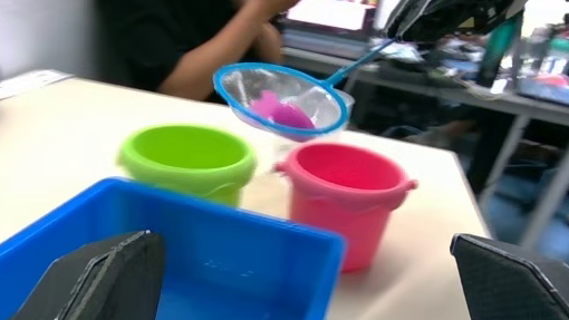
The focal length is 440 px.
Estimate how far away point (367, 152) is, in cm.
44.1
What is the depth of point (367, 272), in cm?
43.9
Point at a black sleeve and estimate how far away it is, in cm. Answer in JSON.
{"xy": [145, 39], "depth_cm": 88.4}
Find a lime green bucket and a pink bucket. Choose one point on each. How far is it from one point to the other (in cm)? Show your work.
Lime green bucket: at (210, 173), depth ≈ 36.6 cm
Pink bucket: at (366, 194), depth ≈ 36.2 cm
Offset across the image ≈ 13.0 cm
Depth offset = 36.6 - 36.2 = 0.4 cm
Distance = sqrt(offset across the image^2 + depth offset^2) = sqrt(13.0^2 + 0.4^2) = 13.0 cm
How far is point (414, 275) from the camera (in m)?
0.446
